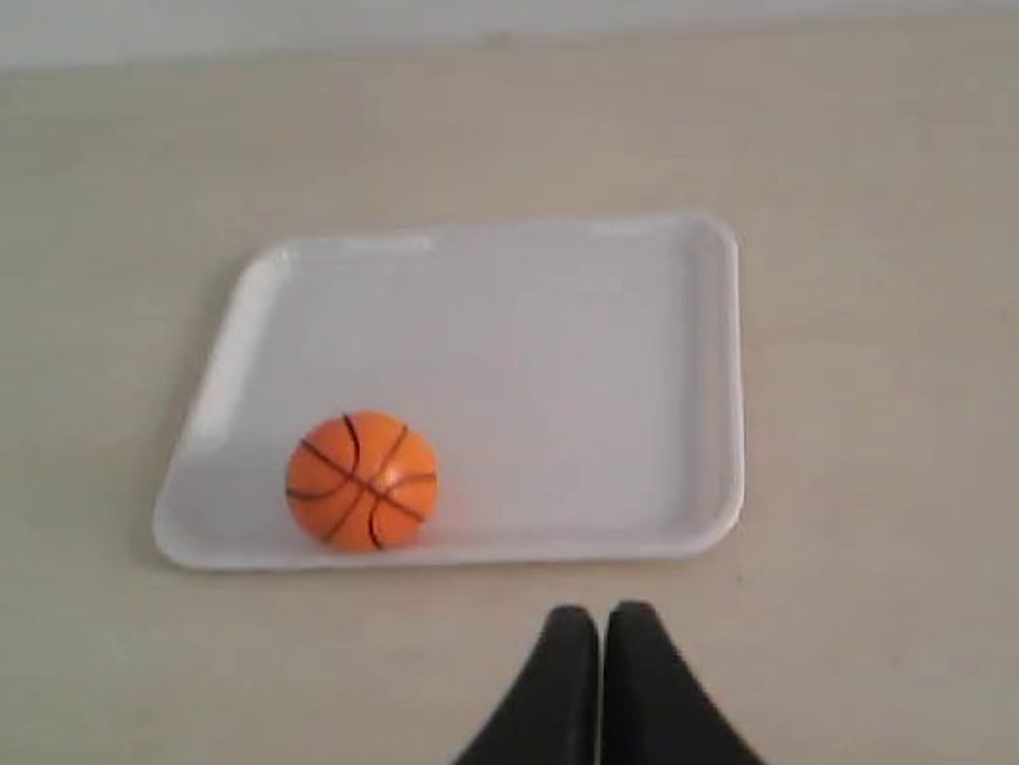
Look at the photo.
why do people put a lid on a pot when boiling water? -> a lid keeps the heat in so the water boils faster.
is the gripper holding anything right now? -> no, nothing
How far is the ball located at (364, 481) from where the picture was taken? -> 36.2 cm.
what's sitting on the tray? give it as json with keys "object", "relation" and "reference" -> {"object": "ball", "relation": "on", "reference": "tray"}
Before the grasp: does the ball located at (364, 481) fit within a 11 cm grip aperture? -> Yep.
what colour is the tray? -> the tray is white.
